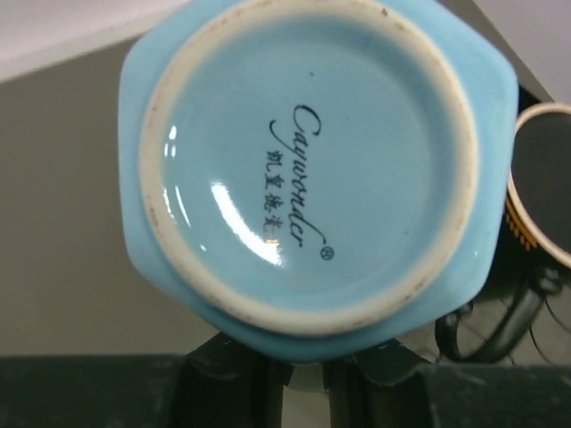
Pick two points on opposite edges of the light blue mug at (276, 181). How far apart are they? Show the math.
Actual size ≈ 7.3 cm
Opposite edges: (121, 181), (505, 181)
Size in pixels = 505 − 121 = 384 px
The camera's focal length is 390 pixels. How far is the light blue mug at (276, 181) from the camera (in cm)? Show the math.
Distance = focal length × actual size ÷ size in pixels = 390 × 7.3 ÷ 384 = 7.4 cm
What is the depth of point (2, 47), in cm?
29.2
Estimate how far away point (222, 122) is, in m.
0.07
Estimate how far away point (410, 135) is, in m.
0.07
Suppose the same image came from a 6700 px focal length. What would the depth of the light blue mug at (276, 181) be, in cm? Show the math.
Distance = focal length × actual size ÷ size in pixels = 6700 × 7.3 ÷ 384 = 127.4 cm
